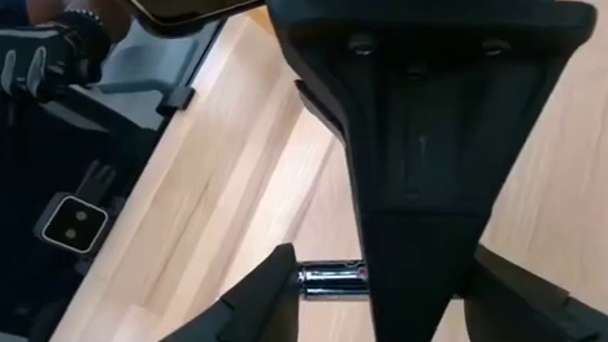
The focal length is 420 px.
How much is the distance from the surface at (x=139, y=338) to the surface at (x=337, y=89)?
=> about 30.8 cm
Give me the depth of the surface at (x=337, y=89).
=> about 7.9 cm
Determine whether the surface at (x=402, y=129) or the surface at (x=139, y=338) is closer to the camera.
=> the surface at (x=402, y=129)
